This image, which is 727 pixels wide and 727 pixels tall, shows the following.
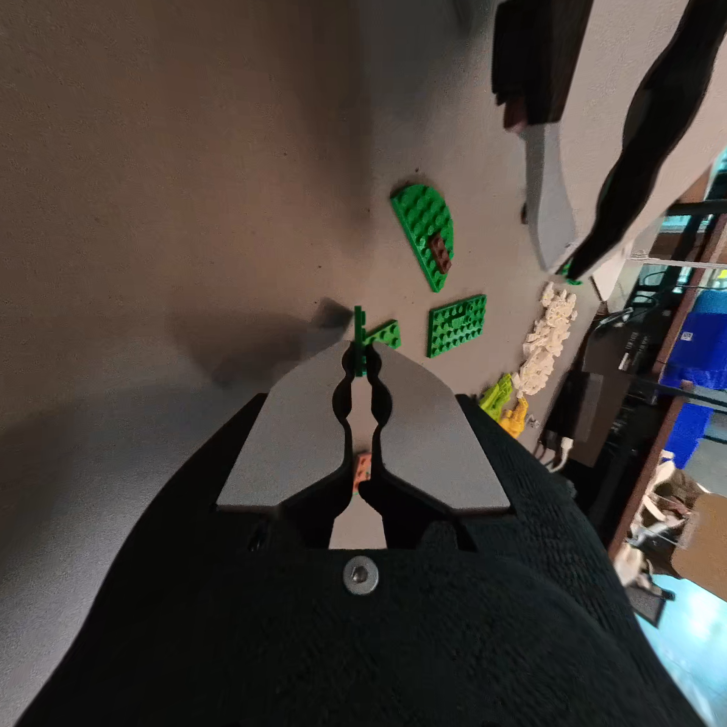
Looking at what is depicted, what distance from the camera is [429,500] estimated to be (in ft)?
0.215

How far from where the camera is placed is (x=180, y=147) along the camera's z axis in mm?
90

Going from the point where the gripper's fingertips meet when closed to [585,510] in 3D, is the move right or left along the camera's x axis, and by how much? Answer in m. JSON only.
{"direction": "right", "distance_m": 1.023}

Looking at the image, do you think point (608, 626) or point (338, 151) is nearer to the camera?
point (608, 626)

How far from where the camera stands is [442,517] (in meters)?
0.063

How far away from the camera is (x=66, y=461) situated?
94 mm

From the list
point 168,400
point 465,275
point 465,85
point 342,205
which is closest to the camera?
point 168,400

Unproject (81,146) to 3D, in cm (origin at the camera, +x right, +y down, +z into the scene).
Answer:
(-7.2, -5.5, 7.7)

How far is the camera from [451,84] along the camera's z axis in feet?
0.492

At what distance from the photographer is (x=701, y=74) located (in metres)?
0.088

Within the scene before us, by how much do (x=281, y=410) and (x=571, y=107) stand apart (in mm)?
124

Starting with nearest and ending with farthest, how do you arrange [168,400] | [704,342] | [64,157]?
[64,157] < [168,400] < [704,342]

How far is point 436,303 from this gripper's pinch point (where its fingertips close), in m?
0.077

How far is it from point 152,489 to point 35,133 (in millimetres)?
110

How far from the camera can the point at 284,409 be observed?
0.090m

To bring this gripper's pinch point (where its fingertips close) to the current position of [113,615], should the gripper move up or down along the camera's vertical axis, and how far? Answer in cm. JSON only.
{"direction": "down", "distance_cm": 4.8}

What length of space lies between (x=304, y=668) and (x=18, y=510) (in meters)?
0.107

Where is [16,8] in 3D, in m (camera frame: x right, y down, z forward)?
(-0.074, -0.076, 0.065)

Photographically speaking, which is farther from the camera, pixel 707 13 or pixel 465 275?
pixel 465 275

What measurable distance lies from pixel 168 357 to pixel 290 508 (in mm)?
73

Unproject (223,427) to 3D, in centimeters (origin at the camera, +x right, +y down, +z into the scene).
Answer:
(-3.8, 1.7, 8.3)

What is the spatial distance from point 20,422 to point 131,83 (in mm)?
96

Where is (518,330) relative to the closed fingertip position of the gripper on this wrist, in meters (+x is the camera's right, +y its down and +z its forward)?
(0.150, -0.024, 0.151)

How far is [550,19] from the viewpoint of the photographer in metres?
0.082

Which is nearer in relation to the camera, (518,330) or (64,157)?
(64,157)

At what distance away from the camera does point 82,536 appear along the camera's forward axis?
0.103 m
